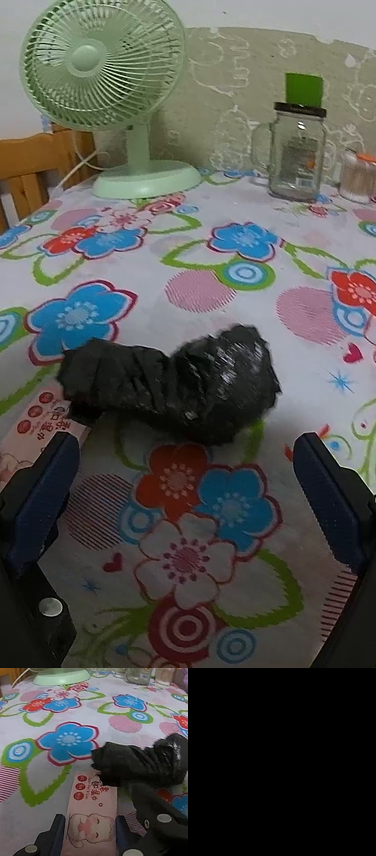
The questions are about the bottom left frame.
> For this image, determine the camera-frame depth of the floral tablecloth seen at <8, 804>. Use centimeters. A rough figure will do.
~14 centimeters
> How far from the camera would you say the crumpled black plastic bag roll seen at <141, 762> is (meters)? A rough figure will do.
~0.14 meters
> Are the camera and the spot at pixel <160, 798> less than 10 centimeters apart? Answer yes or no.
Yes
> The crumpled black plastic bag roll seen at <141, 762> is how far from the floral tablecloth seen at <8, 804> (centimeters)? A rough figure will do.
~13 centimeters
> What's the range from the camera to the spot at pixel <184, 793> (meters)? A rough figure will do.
~0.16 meters
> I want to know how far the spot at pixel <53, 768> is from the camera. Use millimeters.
~174 millimeters
